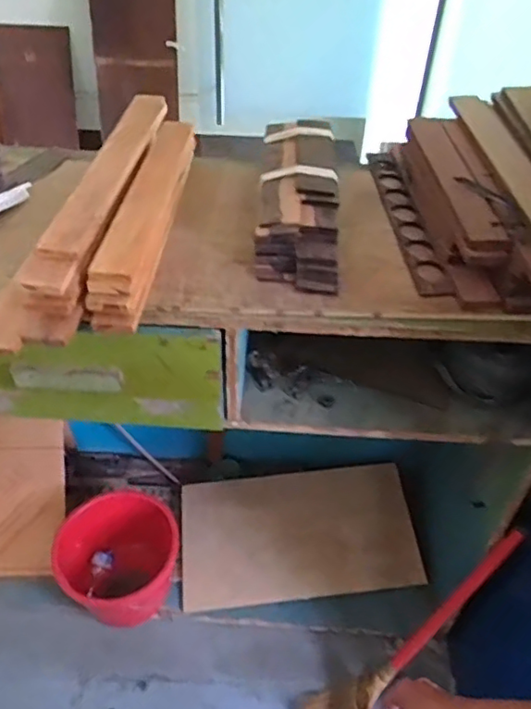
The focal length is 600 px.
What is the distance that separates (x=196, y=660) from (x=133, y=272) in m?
1.083

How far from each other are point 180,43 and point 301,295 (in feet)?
7.254

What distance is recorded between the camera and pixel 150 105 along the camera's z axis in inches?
41.26

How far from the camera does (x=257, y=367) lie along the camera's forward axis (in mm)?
1027

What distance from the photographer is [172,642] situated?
1479 mm

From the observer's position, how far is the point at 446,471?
3.620 ft

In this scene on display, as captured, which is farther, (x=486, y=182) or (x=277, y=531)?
(x=277, y=531)

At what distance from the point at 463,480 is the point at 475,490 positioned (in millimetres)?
24

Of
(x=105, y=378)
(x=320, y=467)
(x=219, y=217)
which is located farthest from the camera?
(x=320, y=467)

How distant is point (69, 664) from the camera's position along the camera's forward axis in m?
1.449

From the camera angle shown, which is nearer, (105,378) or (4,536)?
(105,378)

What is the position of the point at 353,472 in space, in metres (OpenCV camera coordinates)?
(0.241, 0.320, 1.651)

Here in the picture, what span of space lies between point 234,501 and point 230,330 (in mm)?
917

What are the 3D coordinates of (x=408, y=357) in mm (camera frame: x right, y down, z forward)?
(235, 5, 989)

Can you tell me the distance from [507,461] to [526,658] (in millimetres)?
663

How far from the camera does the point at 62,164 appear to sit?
1.049 m

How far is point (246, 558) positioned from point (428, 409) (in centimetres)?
79.3

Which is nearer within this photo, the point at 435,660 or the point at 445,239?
the point at 445,239

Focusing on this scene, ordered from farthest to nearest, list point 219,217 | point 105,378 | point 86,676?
point 86,676
point 219,217
point 105,378

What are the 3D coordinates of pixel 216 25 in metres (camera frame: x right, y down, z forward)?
(-0.200, -1.331, 2.373)

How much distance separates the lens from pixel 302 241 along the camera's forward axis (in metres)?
0.811

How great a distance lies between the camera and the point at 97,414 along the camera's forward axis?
92.2 cm

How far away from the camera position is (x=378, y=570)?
1532mm
